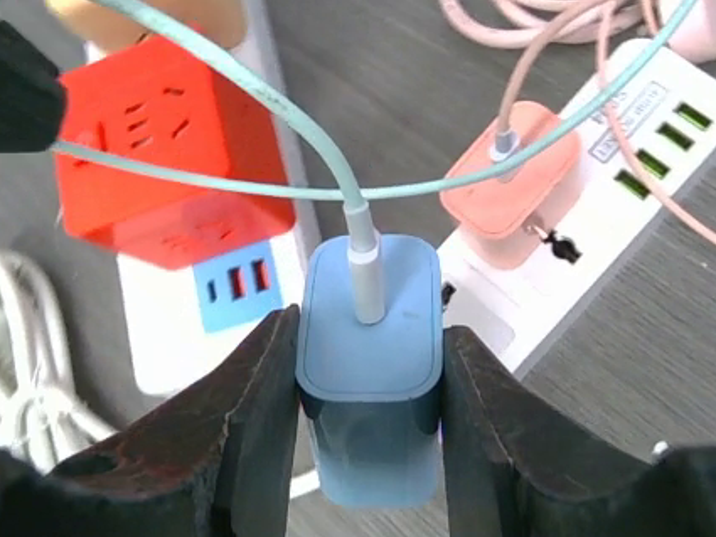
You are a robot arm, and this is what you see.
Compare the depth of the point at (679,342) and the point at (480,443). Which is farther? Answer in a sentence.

It's the point at (679,342).

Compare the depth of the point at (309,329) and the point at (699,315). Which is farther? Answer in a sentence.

It's the point at (699,315).

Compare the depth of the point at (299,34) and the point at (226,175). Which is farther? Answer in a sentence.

It's the point at (299,34).

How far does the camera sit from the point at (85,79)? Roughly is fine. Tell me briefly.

Close to 246 mm.

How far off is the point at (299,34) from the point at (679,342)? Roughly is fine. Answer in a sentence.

I'd say 208 mm.

